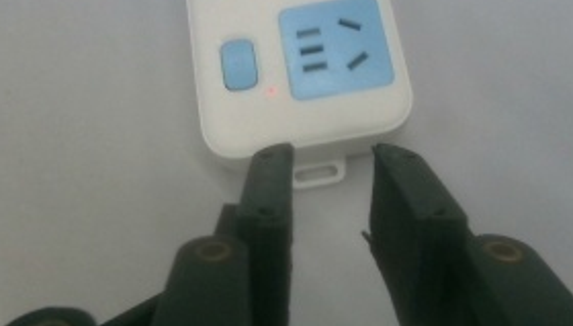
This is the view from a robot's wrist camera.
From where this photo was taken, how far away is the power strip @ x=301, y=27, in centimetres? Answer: 15.1
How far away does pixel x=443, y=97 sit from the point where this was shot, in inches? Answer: 6.8
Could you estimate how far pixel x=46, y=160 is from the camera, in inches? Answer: 7.1
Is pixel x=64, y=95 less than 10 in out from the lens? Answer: yes
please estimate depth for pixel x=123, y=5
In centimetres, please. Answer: 19.2
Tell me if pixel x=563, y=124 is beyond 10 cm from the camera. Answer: yes
